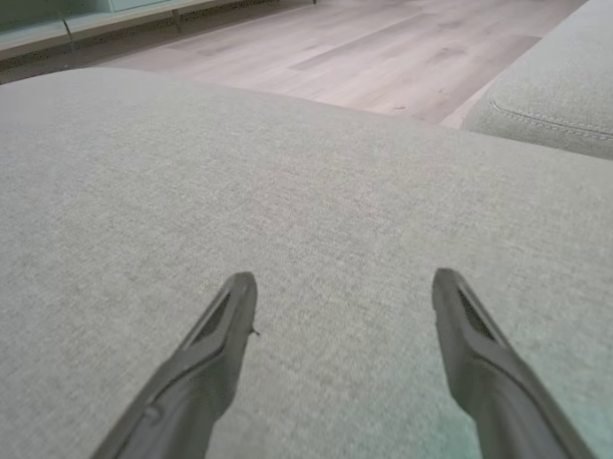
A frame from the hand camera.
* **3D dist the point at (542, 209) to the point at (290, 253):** 0.11 metres
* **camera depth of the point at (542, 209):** 0.18 metres
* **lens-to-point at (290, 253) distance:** 0.16 metres
